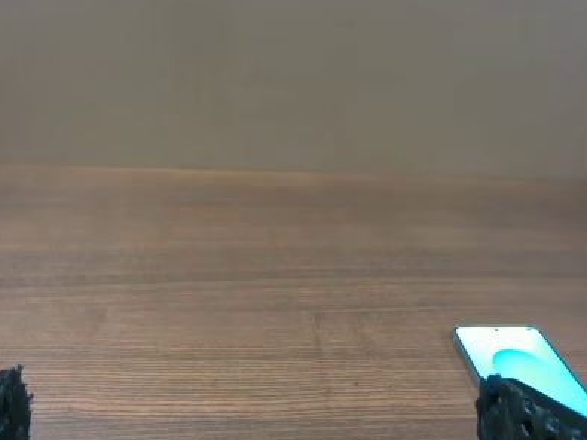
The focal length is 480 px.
(1) What's the camera depth reading for the phone seen at [508, 351], in cm? Return JSON.
Solution: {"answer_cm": 35.1}
